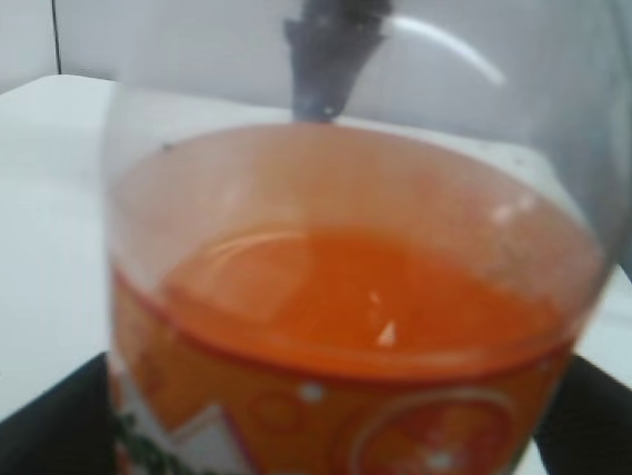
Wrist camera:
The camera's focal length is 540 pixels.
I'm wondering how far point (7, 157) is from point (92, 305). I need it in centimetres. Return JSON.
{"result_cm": 20.8}
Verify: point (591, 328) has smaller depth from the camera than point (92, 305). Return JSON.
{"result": false}
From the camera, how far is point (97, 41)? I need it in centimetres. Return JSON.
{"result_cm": 62.6}
